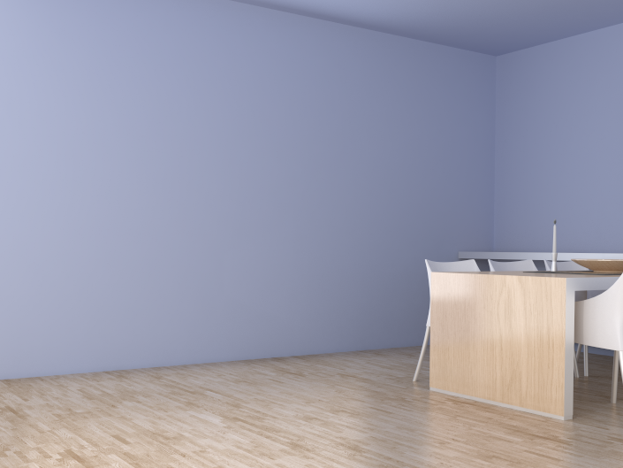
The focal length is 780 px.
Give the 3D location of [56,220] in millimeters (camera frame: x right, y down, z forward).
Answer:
(-1680, -85, 5196)

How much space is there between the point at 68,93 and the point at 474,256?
372cm

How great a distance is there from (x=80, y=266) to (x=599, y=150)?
422cm

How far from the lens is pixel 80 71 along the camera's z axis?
5.31 metres

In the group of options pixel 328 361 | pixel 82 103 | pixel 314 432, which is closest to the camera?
pixel 314 432

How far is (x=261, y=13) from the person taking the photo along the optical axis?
6.07 metres

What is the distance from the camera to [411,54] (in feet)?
22.7

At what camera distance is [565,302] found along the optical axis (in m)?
3.90

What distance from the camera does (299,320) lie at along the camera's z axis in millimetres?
6231

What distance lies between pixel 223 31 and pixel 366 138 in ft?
4.93

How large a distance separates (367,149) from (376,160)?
13 cm

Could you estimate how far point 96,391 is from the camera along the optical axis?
460 cm

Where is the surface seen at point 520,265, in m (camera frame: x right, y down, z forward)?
(1.49, 0.23, 5.55)

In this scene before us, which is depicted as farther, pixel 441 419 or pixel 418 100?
pixel 418 100

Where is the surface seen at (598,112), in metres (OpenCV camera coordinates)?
(2.39, -1.00, 6.51)

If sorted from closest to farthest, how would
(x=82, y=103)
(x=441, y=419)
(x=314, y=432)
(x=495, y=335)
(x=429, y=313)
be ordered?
(x=314, y=432)
(x=441, y=419)
(x=495, y=335)
(x=429, y=313)
(x=82, y=103)

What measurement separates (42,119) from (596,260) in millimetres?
3615

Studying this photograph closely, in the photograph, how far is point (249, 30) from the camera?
602cm

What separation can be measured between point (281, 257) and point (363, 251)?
0.81 metres

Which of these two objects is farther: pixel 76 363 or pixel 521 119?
pixel 521 119

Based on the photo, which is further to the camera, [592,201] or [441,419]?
[592,201]

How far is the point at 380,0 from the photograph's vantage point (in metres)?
5.87

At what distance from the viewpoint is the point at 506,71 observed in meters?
7.37
